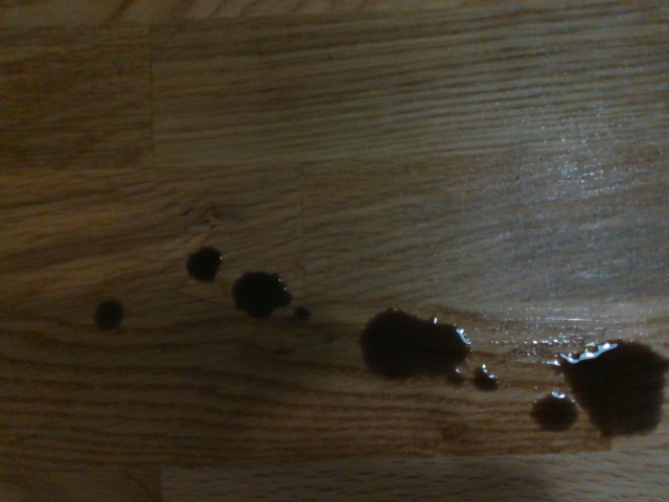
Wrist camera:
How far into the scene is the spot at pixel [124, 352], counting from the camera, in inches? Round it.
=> 9 in.
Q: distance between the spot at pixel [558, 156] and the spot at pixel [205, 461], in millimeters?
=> 158 mm.
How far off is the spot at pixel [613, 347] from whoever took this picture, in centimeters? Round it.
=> 21 cm.
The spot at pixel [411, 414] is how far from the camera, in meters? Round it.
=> 0.21 m.
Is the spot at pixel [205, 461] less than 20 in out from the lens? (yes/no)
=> Yes.
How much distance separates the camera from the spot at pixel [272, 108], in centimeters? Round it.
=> 22 cm.
